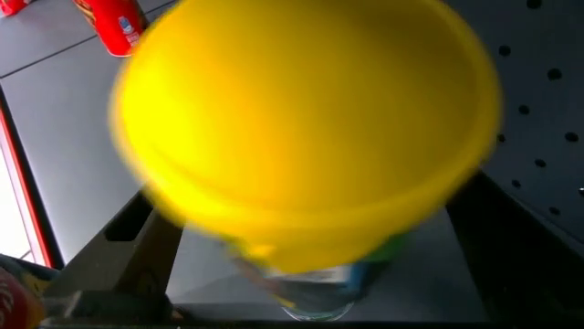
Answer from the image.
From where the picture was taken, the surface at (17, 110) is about 351 millimeters away.
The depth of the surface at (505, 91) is 161 millimeters.
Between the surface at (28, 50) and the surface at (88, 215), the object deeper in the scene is the surface at (28, 50).
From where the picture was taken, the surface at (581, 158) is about 148 millimeters away.
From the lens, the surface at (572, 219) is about 168 millimeters away.
